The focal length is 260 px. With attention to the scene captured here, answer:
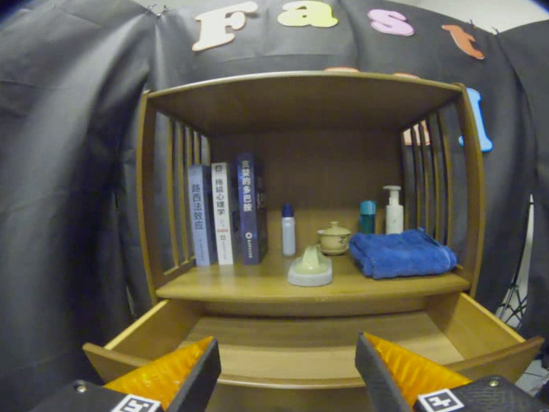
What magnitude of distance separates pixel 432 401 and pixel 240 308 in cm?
50.5

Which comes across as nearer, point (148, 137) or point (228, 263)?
point (148, 137)

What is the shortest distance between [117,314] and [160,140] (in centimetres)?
66.4

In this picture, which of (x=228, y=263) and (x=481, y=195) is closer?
(x=481, y=195)

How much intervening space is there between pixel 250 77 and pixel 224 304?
0.502m

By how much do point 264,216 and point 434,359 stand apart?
53.2 cm

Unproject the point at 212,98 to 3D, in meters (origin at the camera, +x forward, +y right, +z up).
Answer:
(0.451, -0.116, 0.233)

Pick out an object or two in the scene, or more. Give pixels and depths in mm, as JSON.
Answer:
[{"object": "countertop", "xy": [249, 287], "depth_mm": 409}, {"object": "folded blue towel", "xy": [401, 254], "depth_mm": 406}, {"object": "pulled-out wooden drawer", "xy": [315, 361], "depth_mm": 342}]

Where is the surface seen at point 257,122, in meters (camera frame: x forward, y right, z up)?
(0.617, -0.042, 0.235)

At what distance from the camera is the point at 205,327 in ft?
1.537

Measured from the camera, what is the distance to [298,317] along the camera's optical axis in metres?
0.500

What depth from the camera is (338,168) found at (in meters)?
0.694

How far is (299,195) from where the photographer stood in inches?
27.81

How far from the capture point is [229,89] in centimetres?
41.7

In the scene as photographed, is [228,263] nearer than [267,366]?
No

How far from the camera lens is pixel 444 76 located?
0.732 meters

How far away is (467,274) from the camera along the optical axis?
1.124 ft

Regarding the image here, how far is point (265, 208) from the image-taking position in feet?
2.239
